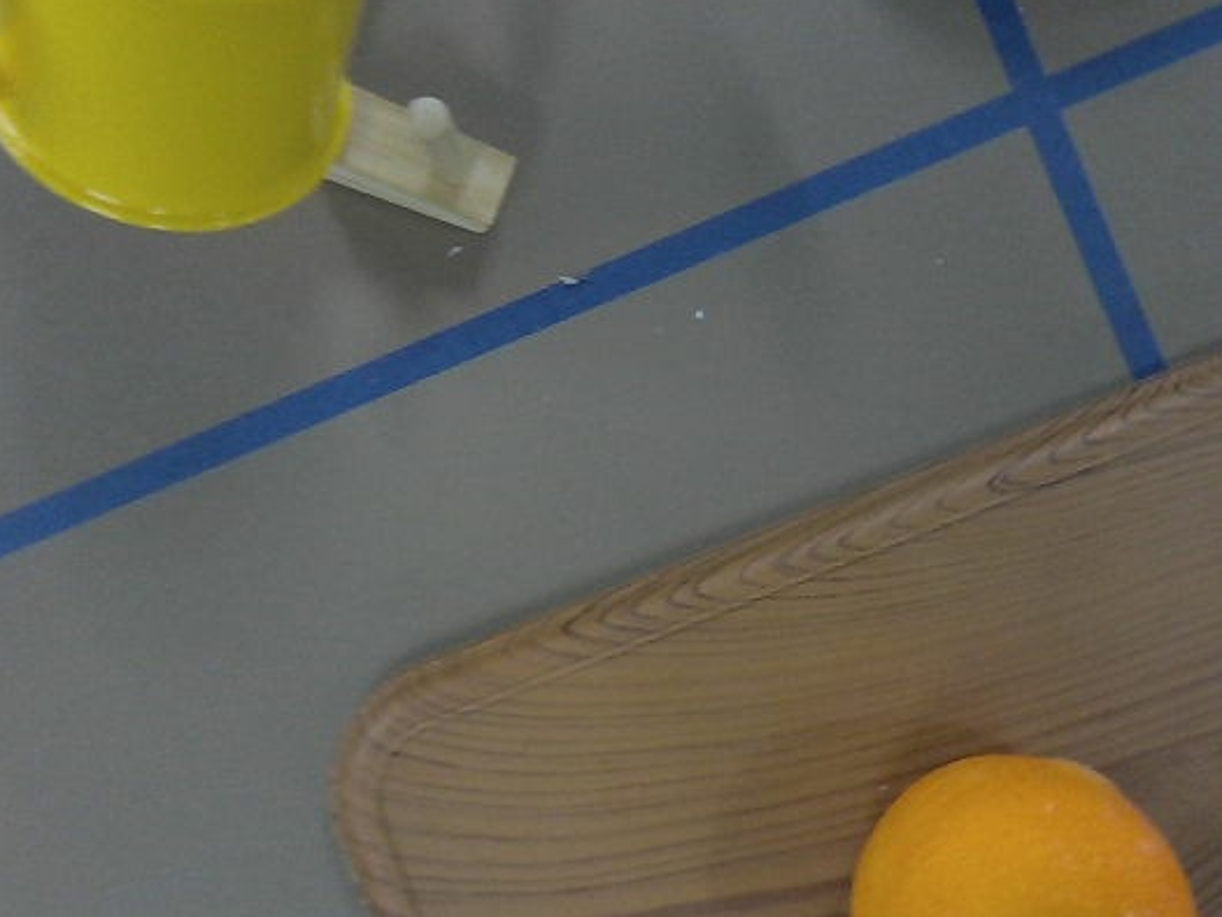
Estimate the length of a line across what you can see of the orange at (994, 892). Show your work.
True size ≈ 7.2 cm
Edges: (853, 892), (1190, 892)
Apparent size = 1190 - 853 = 337 px
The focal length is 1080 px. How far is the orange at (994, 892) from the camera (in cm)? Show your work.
Distance = focal length × true size / apparent size = 1080 × 7.2 / 337 = 23.1 cm
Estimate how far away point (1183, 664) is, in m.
0.283
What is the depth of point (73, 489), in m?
0.281
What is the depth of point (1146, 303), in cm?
29.9
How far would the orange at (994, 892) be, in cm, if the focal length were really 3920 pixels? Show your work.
Distance = focal length × true size / apparent size = 3920 × 7.2 / 337 = 83.8 cm
